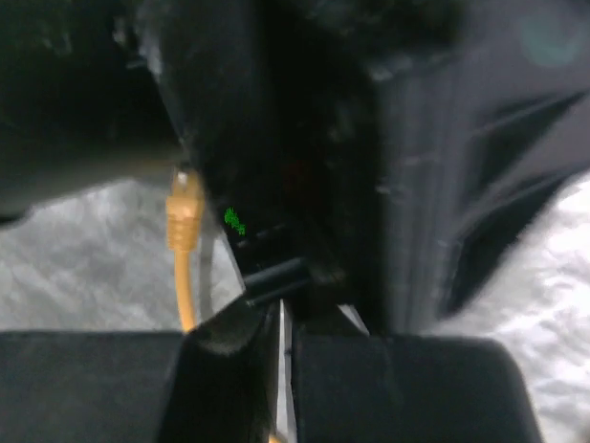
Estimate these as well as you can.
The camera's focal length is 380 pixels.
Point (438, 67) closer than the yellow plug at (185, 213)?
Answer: yes
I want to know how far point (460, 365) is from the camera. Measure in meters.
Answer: ~0.032 m
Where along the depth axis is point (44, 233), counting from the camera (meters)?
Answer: ~0.186 m
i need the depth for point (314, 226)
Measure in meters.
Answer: ~0.083 m
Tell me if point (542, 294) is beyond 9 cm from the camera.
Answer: yes
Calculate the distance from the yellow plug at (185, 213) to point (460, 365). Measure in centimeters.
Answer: ~12.8 cm
